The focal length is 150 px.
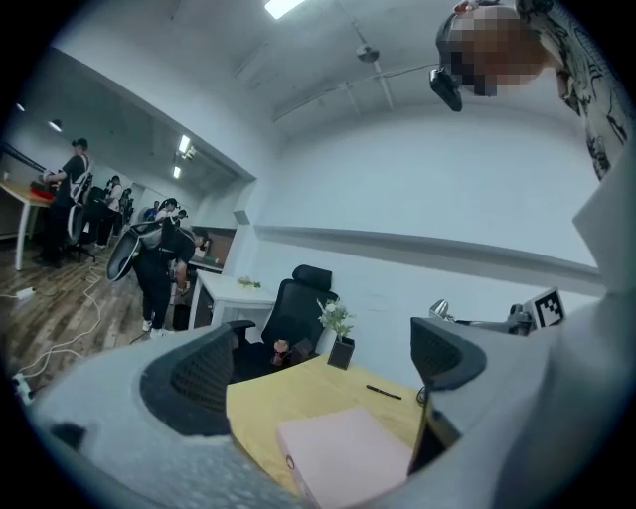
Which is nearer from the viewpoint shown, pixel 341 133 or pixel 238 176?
pixel 341 133

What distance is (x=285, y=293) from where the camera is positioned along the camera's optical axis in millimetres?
1196

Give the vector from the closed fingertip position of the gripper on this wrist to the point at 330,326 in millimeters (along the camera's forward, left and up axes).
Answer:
(574, -32, -308)

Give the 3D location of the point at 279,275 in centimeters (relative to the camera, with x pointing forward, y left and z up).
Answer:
(153.9, 44.7, -25.1)

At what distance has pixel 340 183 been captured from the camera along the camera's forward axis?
1286mm

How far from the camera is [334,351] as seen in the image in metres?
0.569

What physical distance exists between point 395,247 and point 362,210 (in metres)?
0.363

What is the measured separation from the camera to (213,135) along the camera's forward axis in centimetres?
127.5

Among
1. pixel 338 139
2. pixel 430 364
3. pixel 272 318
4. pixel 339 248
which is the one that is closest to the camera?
pixel 430 364

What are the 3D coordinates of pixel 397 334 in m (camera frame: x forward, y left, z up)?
(0.847, -0.485, -0.536)

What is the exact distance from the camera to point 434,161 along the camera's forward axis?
34.55 inches

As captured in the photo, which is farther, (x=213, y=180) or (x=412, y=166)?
(x=213, y=180)

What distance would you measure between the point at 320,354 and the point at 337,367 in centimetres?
59.3

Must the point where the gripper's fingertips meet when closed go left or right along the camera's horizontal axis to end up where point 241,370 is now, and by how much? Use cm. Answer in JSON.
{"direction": "left", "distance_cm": 46.1}

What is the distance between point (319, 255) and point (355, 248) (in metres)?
0.337

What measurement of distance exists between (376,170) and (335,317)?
1.159 m

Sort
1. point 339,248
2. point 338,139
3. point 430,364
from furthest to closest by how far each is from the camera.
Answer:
point 338,139
point 339,248
point 430,364

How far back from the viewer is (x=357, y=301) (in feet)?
3.448

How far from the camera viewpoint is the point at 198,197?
4557 mm

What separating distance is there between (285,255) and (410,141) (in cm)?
163.2

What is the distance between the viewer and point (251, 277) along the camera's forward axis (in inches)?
70.60

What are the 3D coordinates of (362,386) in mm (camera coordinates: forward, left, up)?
(443, -150, -503)

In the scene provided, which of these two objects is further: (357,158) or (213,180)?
(213,180)

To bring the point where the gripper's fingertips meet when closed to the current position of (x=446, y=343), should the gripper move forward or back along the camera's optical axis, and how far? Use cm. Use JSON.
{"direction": "back", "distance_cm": 4.7}

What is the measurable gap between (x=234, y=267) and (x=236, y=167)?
1334 mm

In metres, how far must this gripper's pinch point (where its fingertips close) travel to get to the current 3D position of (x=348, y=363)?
0.615

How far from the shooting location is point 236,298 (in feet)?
3.181
